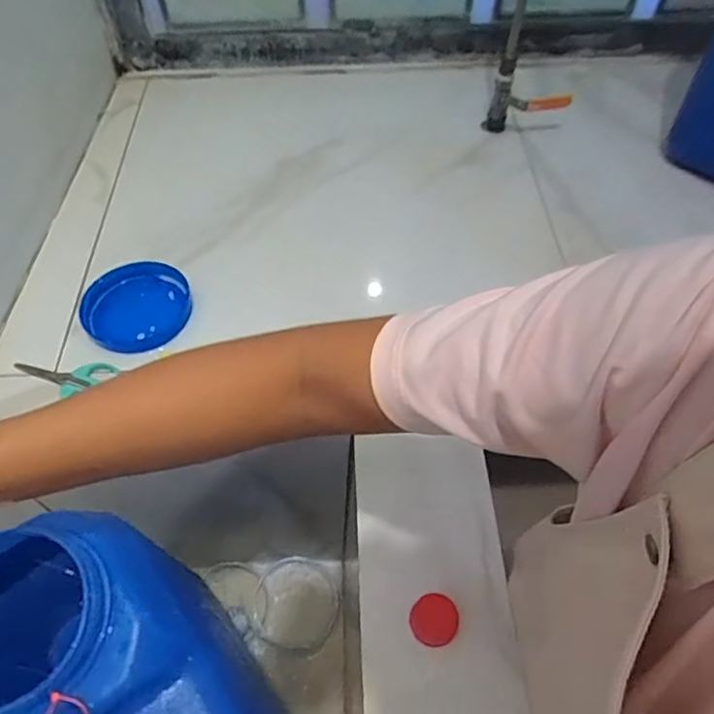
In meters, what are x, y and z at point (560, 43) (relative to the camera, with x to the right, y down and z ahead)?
(0.388, -0.599, 1.079)

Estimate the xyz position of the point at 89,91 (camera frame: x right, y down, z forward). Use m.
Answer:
(-0.404, -0.401, 0.854)

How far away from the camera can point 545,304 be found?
25.8 centimetres

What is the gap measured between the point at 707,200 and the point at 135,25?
93.7 cm

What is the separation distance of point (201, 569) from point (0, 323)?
474mm

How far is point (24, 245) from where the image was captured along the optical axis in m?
0.709

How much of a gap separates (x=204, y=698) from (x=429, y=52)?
105.2 centimetres

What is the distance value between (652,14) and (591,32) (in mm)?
132

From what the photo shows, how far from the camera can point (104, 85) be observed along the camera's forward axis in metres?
0.880

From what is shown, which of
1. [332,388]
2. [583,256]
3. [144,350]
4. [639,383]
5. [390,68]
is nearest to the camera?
[639,383]

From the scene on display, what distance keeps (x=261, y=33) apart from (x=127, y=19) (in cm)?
20.7

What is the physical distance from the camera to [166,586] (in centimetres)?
45.8

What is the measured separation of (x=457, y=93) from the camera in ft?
3.530

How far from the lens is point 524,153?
3.023 ft

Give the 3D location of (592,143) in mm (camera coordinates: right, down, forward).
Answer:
(411, -374, 988)

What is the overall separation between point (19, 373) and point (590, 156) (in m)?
0.916

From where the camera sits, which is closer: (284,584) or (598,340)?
(598,340)

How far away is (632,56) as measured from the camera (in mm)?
1138

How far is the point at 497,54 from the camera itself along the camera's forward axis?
107.4 cm

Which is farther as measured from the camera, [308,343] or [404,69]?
[404,69]

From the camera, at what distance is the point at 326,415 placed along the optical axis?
0.337 metres

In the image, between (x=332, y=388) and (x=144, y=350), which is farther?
(x=144, y=350)

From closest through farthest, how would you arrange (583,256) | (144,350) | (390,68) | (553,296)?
(553,296)
(144,350)
(583,256)
(390,68)
